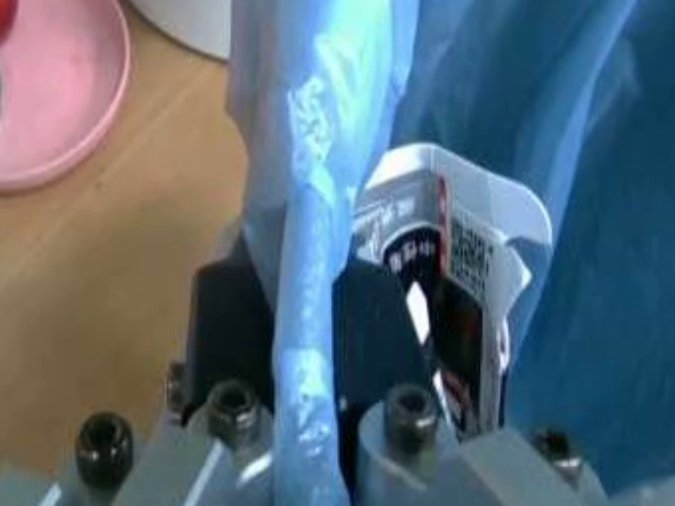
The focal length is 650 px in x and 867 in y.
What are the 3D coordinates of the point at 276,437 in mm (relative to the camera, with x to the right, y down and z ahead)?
(-9, 20, 94)

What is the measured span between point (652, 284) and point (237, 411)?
18.1cm

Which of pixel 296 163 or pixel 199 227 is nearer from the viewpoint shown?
pixel 296 163

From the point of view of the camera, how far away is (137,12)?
619 millimetres

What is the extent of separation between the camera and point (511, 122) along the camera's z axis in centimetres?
21.3

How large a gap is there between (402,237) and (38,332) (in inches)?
15.40

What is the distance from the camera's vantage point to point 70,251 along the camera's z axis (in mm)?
504

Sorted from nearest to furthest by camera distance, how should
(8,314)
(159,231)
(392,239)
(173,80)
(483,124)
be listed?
(392,239), (483,124), (8,314), (159,231), (173,80)

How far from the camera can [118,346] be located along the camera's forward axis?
1.584 feet

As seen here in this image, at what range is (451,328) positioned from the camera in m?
0.180

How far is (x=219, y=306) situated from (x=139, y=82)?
1.701ft

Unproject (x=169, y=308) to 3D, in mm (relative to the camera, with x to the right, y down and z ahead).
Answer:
(-136, 34, 506)

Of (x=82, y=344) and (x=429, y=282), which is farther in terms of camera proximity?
(x=82, y=344)

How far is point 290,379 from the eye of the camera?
0.095 metres

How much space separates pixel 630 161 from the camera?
22.4cm

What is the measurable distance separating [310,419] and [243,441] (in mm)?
10

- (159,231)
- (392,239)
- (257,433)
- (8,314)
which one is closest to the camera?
(257,433)

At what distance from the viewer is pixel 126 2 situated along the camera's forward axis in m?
0.623

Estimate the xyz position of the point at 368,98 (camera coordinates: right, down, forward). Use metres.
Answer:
(0.005, -0.021, 0.118)

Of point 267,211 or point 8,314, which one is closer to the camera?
point 267,211

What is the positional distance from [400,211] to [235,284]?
63mm

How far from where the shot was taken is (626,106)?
0.217 m

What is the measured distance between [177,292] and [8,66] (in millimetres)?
231
